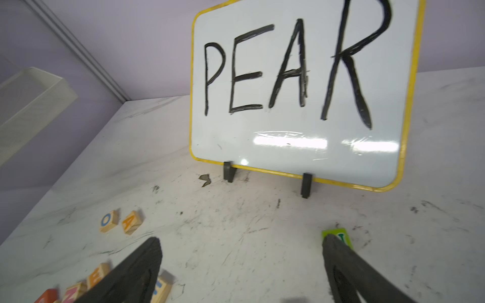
Relative to the end effector, the whiteboard near (265, 123) falls on the right.
To be level with the pale-wood orange-E block near (76, 291), the gripper must still advance 9.1cm.
To grasp the pale-wood orange-E block near (76, 291), the jaws have to slide left.
In the wrist camera image, the vertical offset of the pale-wood orange-E block near (76, 291) from the gripper's pointing line is 24.1cm down.
